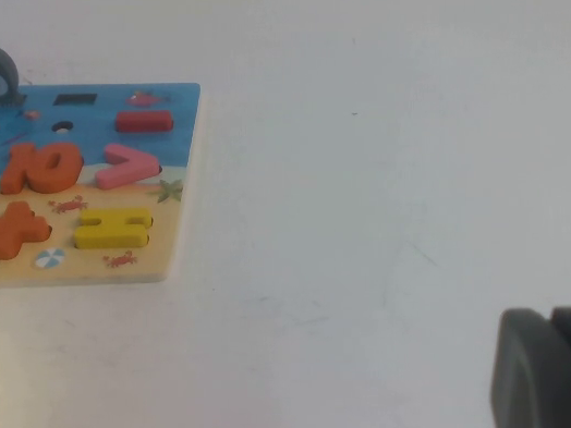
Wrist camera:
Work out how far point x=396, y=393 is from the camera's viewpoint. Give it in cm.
The depth is 26.0 centimetres.
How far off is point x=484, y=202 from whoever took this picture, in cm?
Somewhere near 35.0 centimetres.
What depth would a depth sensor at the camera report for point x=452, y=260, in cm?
Its depth is about 31.7 centimetres.
